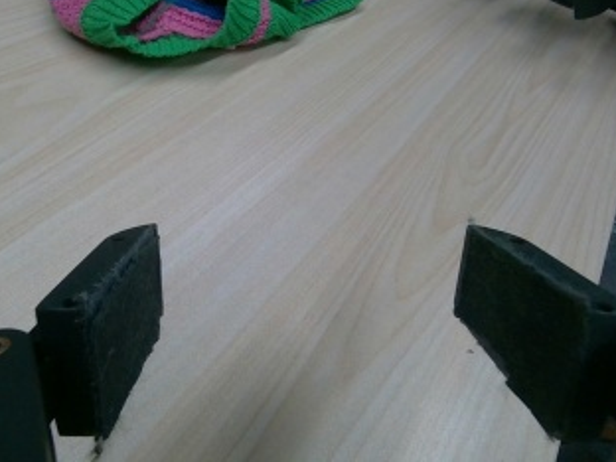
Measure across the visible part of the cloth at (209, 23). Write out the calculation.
Real size: about 14.7 cm
Edges: (62, 23), (314, 23)
Size in the image = 314 - 62 = 252 px
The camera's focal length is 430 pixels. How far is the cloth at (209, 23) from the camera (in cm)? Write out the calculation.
Distance from the camera = focal length * real size / size in the image = 430 * 14.7 / 252 = 25.1 cm
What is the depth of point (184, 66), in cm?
22.9
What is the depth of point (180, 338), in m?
0.142
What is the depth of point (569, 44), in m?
0.323
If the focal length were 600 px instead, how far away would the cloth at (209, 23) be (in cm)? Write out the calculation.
Distance from the camera = focal length * real size / size in the image = 600 * 14.7 / 252 = 35.0 cm
